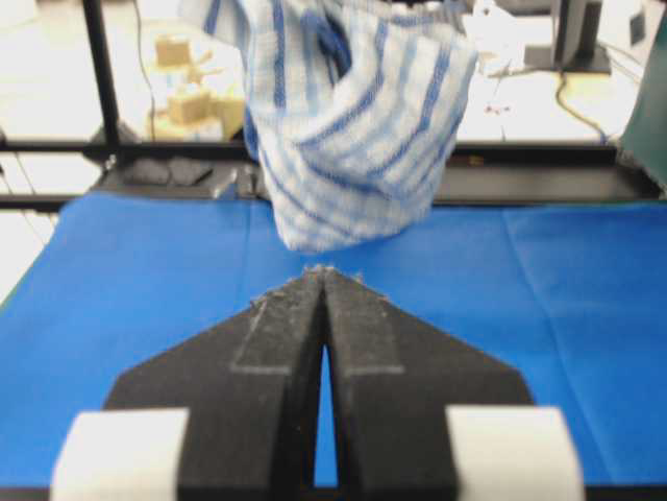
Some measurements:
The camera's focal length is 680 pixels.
How far off is point 597,76 from whoever took this picture?
=> 1.336 m
Distance between point 540,144 and point 597,76 please
=> 0.510 m
I wonder if point 414,263 is further away from the camera than point 21,201. (Y/N)
=> N
Measure point 21,201 to point 497,261, straight line.
=> 0.580 m
distance from camera to point 497,261?
=> 0.703 m
